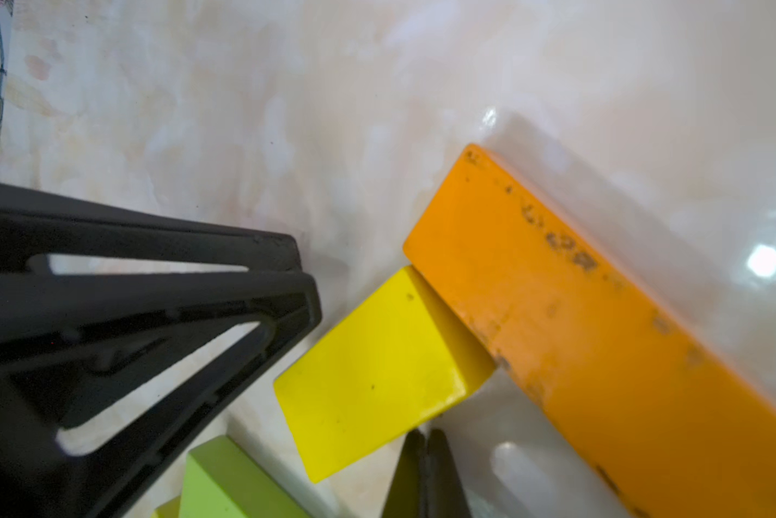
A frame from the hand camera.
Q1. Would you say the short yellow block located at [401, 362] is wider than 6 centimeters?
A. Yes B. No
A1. B

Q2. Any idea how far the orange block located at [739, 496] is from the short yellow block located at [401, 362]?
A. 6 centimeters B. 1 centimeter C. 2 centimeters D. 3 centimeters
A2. A

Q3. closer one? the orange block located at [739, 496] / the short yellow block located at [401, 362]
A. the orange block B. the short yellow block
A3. A

